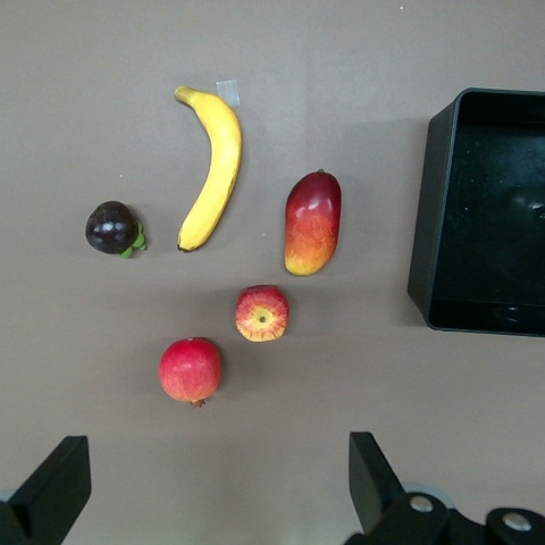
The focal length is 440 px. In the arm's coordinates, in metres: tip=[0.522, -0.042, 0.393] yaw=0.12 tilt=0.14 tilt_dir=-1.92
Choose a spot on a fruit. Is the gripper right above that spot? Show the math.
Fruit: pixel (316, 198)
Where the gripper would land: (262, 258)
Offset right in the image: about 0.062 m
Offset up in the image: about 0.076 m
Image right, in the arm's axes = (cos(yaw), sin(yaw)) = (cos(0.12), sin(0.12)) = (0.993, 0.120)
Image up, in the arm's axes = (-sin(yaw), cos(yaw)) = (-0.120, 0.993)
Move = offset right * image right + offset up * image up = 0.062 * (0.993, 0.120) + 0.076 * (-0.120, 0.993) = (0.052, 0.083) m
Goal = tip + move = (0.522, -0.042) + (0.052, 0.083) = (0.574, 0.041) m
Distance to move = sqrt(0.052^2 + 0.083^2) = 0.098 m
Lined up (within 0.02 m)? 0.098 >= 0.02, so no
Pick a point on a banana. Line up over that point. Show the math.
Banana: pixel (217, 118)
Where the gripper would land: (262, 258)
Offset right in the image: about -0.048 m
Offset up in the image: about 0.165 m
Image right, in the arm's axes = (cos(yaw), sin(yaw)) = (cos(0.12), sin(0.12)) = (0.993, 0.120)
Image up, in the arm's axes = (-sin(yaw), cos(yaw)) = (-0.120, 0.993)
Move = offset right * image right + offset up * image up = -0.048 * (0.993, 0.120) + 0.165 * (-0.120, 0.993) = (-0.067, 0.158) m
Goal = tip + move = (0.522, -0.042) + (-0.067, 0.158) = (0.455, 0.116) m
Distance to move = sqrt((-0.067)^2 + 0.158^2) = 0.172 m
Already lined up (within 0.02 m)? 0.172 >= 0.02, so no
